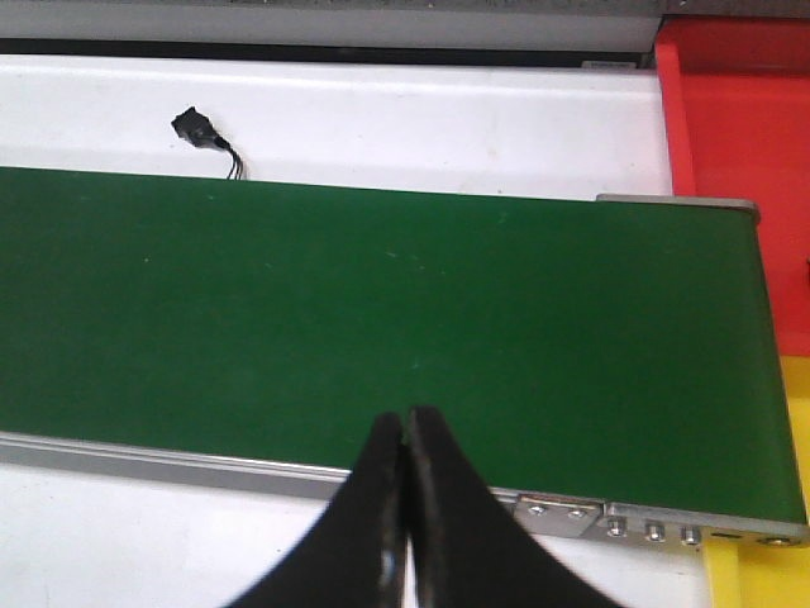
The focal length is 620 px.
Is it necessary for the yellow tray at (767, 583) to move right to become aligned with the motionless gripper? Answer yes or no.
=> no
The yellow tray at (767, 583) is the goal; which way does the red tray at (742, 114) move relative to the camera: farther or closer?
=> closer
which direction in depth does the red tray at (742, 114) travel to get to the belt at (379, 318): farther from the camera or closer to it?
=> closer
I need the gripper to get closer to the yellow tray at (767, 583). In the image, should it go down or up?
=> down
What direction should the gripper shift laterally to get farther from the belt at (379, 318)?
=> right
